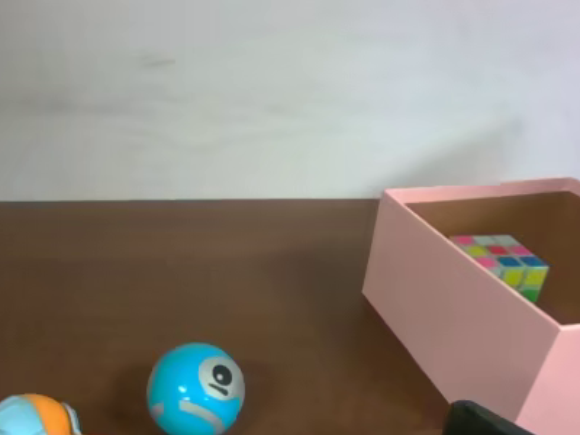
After rotating the image 360 degrees, is the multicoloured cube located at (500,254) on the left or right of the blue ball located at (197,379)? right
To help someone find the multicoloured cube located at (500,254), should I tell them to look right of the blue ball located at (197,379) in the image? yes
Picture a shutter sliding down over the image from the top. Which gets covered first: the blue ball located at (197,379) or the multicoloured cube located at (500,254)? the multicoloured cube
